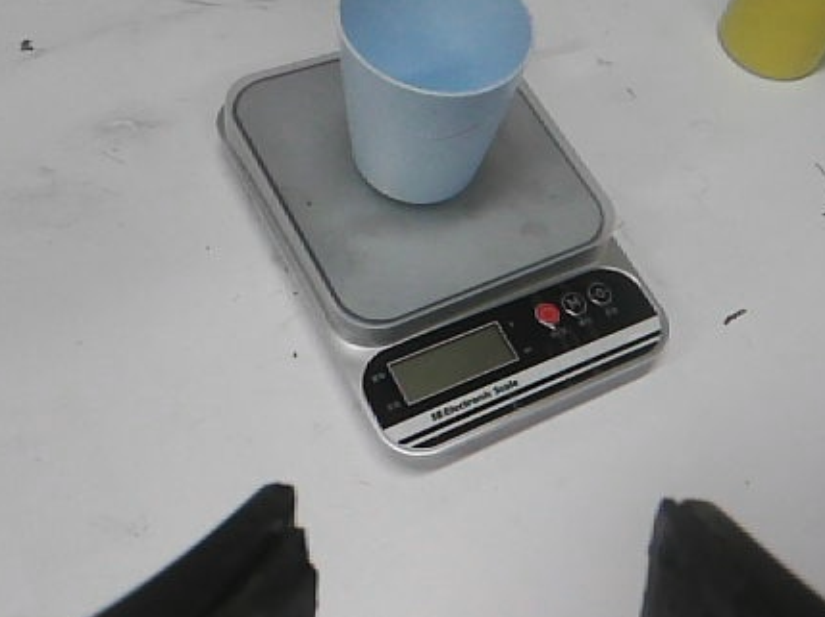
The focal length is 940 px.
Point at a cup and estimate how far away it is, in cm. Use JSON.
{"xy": [435, 33], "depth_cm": 40.3}
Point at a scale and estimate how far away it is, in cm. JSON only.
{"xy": [487, 308], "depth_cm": 41.9}
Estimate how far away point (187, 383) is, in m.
0.398
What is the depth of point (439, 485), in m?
0.396
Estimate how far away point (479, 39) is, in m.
0.396
